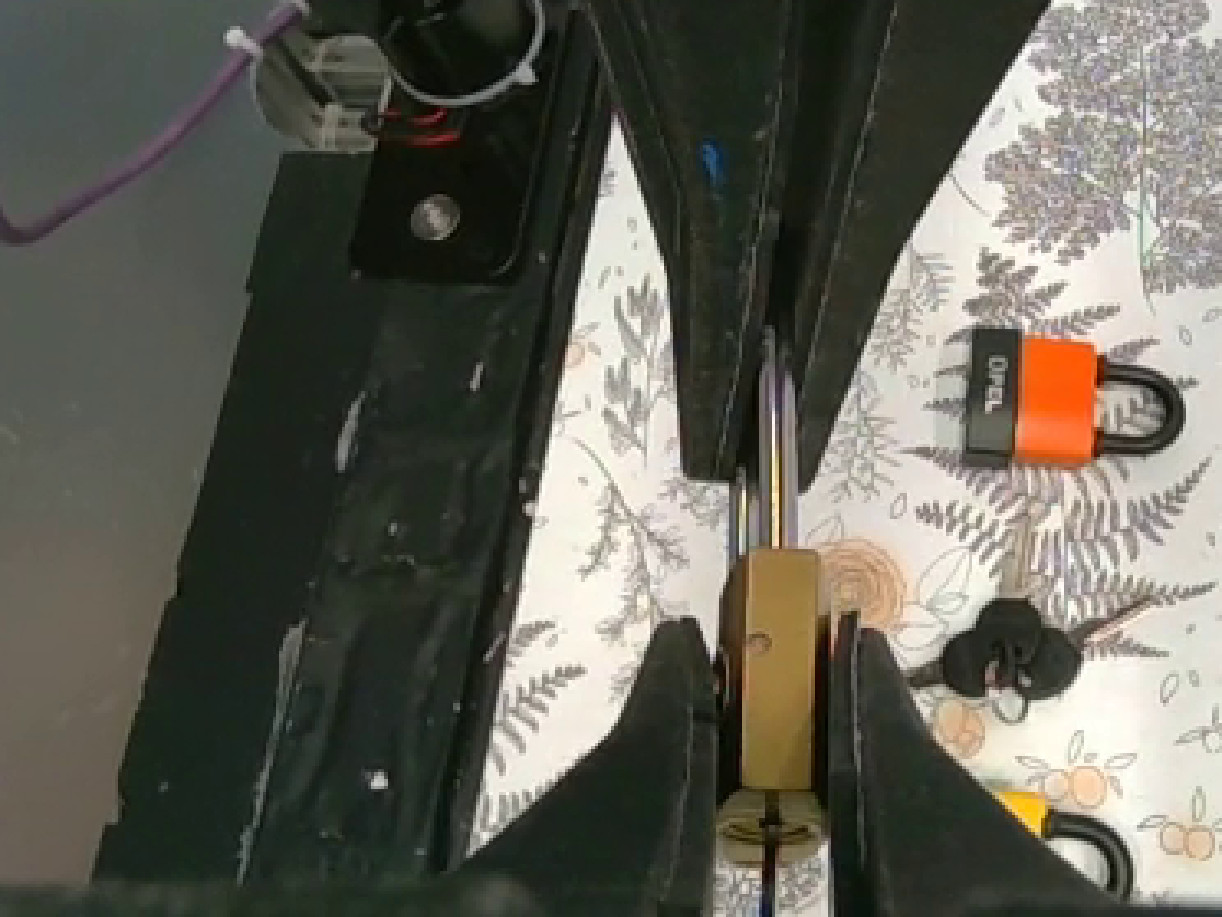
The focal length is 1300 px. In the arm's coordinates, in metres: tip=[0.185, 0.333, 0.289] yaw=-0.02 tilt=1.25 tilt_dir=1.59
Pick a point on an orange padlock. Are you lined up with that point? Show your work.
Orange padlock: pixel (1033, 409)
Where the gripper would land if it went straight down: (784, 657)
Offset right in the image ≈ 0.047 m
Offset up in the image ≈ 0.141 m
Image right, in the arm's axes = (cos(yaw), sin(yaw)) = (cos(-0.02), sin(-0.02)) = (1.000, -0.020)
Image up, in the arm's axes = (-sin(yaw), cos(yaw)) = (0.020, 1.000)
Move = offset right × image right + offset up × image up = 0.047 × (1.000, -0.020) + 0.141 × (0.020, 1.000) = (0.050, 0.140) m
Goal = tip + move = (0.185, 0.333) + (0.050, 0.140) = (0.235, 0.473) m
Distance to move = √(0.050² + 0.140²) = 0.149 m
Lined up (within 0.02 m)? 0.149 ≥ 0.02, so no
